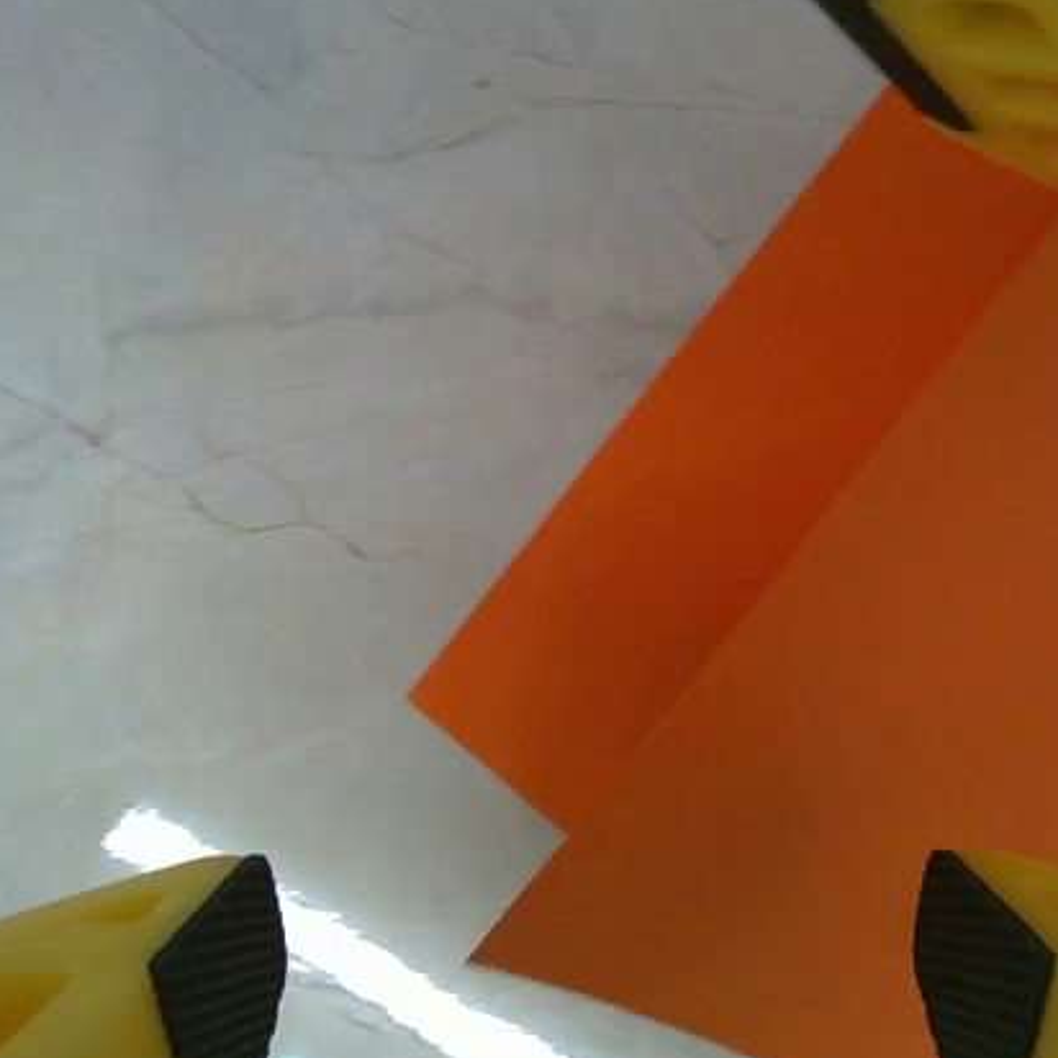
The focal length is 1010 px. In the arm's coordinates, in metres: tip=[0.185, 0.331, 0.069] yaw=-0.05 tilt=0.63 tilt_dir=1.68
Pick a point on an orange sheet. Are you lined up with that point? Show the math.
Orange sheet: at (887, 263)
Going straight down, the gripper lands at: (641, 824)
Error right in the image ≈ 0.040 m
Error up in the image ≈ 0.085 m
Image right, in the arm's axes = (cos(yaw), sin(yaw)) = (cos(-0.05), sin(-0.05)) = (0.999, -0.050)
Image up, in the arm's axes = (-sin(yaw), cos(yaw)) = (0.050, 0.999)
Move = error right × image right + error up × image up = 0.040 × (0.999, -0.050) + 0.085 × (0.050, 0.999) = (0.044, 0.083) m
Target = tip + move = (0.185, 0.331) + (0.044, 0.083) = (0.229, 0.414) m
Distance to move = √(0.044² + 0.083²) = 0.094 m
Lined up (within 0.02 m)? 0.094 ≥ 0.02, so no
